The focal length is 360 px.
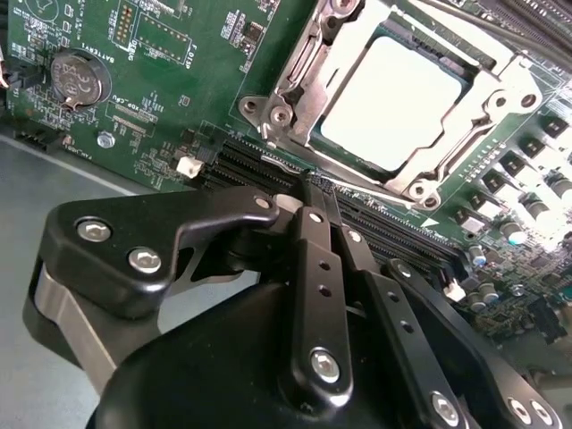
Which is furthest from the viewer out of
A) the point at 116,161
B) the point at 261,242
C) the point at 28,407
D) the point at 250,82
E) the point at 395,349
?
the point at 28,407

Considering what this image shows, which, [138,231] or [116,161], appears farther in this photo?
[116,161]

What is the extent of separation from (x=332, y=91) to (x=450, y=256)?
0.108 metres

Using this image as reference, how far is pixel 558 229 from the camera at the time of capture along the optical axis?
17.2cm

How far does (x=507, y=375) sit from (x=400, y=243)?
96 millimetres

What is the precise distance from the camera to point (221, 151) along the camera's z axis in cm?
15.9

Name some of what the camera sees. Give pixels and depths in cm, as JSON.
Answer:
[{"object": "cover", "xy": [489, 88], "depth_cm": 12.9}, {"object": "board", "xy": [179, 53], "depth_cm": 13.7}, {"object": "cpu", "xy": [393, 102], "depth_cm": 13.3}]

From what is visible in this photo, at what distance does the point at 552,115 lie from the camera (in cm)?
13.9

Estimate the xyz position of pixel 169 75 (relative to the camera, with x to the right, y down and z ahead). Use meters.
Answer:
(-0.047, -0.055, 0.142)

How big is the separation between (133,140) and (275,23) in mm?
82

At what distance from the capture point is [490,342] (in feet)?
0.744

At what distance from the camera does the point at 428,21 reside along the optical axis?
12.2 centimetres

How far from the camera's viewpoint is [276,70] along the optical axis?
0.452 feet

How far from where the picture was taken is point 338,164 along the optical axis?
0.155 metres

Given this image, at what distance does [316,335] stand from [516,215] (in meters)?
0.146

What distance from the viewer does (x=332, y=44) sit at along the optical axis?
0.416 feet

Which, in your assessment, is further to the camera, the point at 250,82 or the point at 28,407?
the point at 28,407

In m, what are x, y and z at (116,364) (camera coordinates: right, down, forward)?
(-0.030, 0.027, 0.062)
